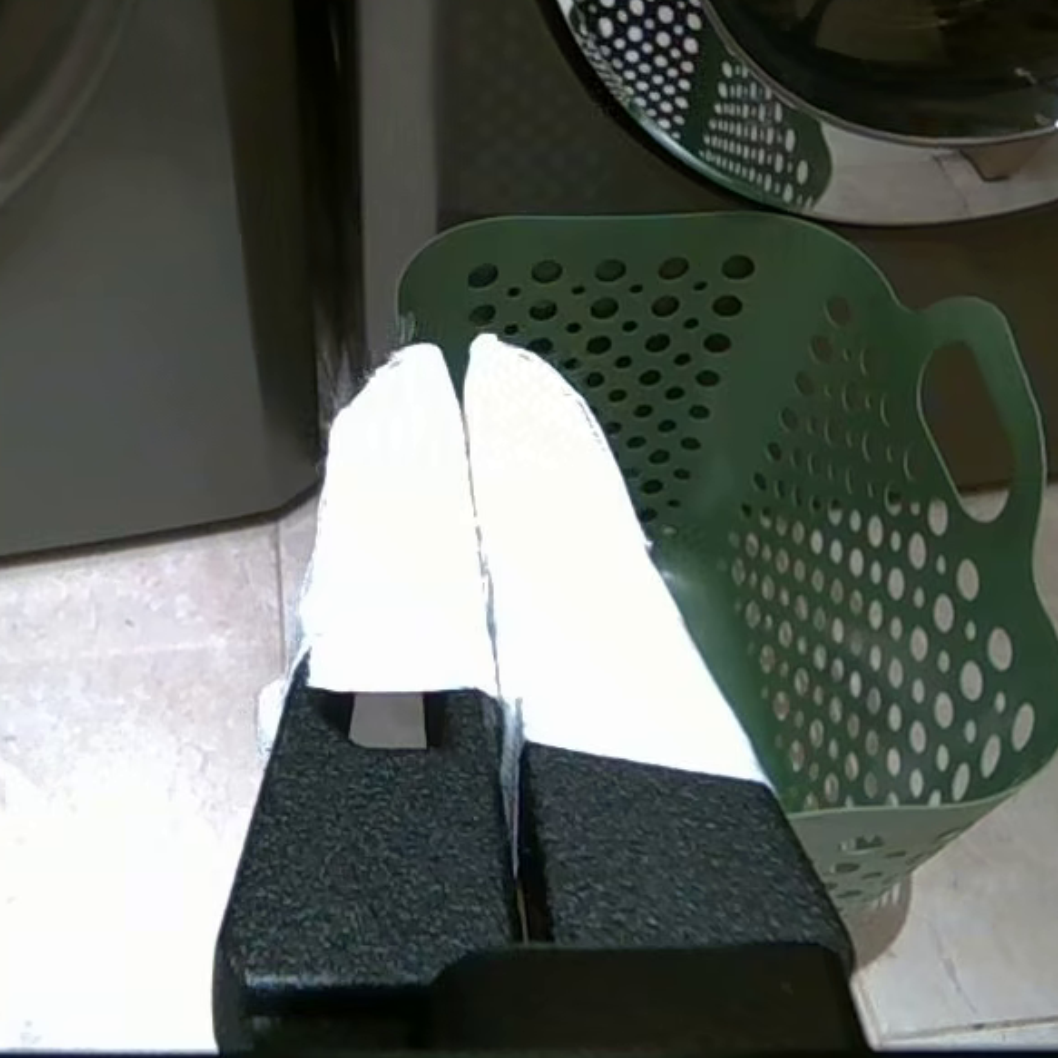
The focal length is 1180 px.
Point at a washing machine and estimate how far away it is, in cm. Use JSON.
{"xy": [1015, 17], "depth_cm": 62.3}
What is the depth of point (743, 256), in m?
0.709
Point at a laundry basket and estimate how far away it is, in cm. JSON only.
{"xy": [741, 347], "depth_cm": 75.3}
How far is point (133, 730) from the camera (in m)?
0.804
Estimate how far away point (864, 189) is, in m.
0.677
